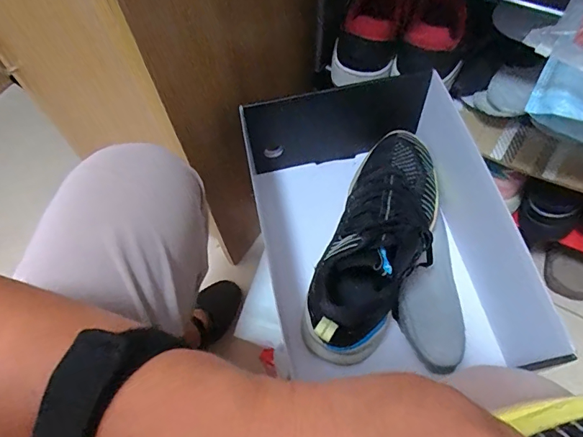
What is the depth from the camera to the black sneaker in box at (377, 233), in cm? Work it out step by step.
Edges: (422, 142), (330, 362)
True size parallel to the image plane ≈ 25.9 cm
Apparent size = √((422 - 330)² + (362 - 142)²) = 238 px
Focal length ≈ 430 px
Distance = focal length × true size / apparent size = 430 × 25.9 / 238 = 46.8 cm
